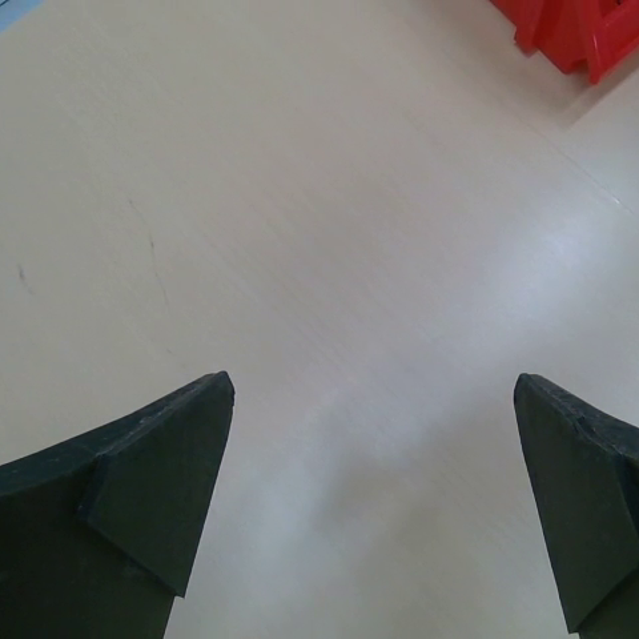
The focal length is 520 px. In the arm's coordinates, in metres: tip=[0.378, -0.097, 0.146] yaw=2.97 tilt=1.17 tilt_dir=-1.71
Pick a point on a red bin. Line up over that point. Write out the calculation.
Red bin: pixel (594, 33)
Where the gripper would land: (400, 426)
Error right in the image ≈ 0.109 m
Error up in the image ≈ 0.197 m
Image right, in the arm's axes = (cos(yaw), sin(yaw)) = (cos(2.97), sin(2.97)) = (-0.985, 0.171)
Image up, in the arm's axes = (-sin(yaw), cos(yaw)) = (-0.171, -0.985)
Move = error right × image right + error up × image up = 0.109 × (-0.985, 0.171) + 0.197 × (-0.171, -0.985) = (-0.141, -0.175) m
Target = tip + move = (0.378, -0.097) + (-0.141, -0.175) = (0.237, -0.272) m
Length of the move = √((-0.141)² + (-0.175)²) = 0.225 m
Already lined up (within 0.02 m)? 0.225 ≥ 0.02, so no
